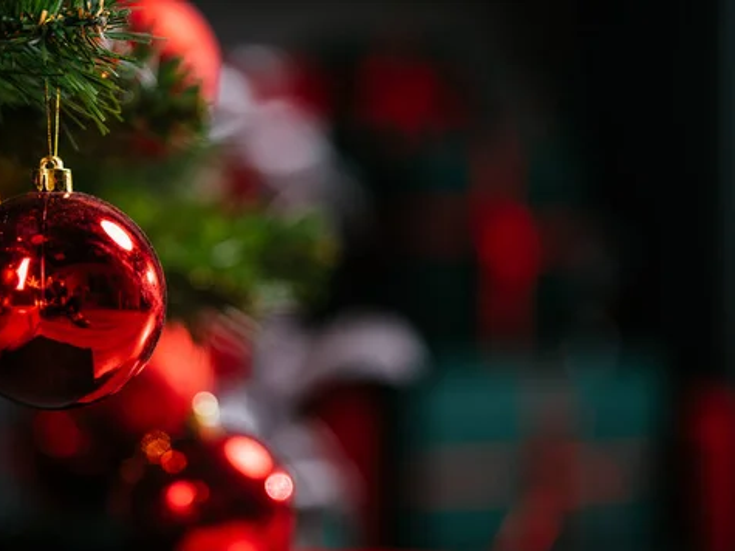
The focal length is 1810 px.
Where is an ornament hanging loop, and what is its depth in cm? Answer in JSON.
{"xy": [53, 163], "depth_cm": 46.7}
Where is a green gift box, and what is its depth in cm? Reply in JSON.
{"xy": [533, 443], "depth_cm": 153.9}
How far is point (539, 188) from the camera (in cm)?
168.8
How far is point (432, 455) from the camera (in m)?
1.507
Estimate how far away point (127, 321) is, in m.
0.442
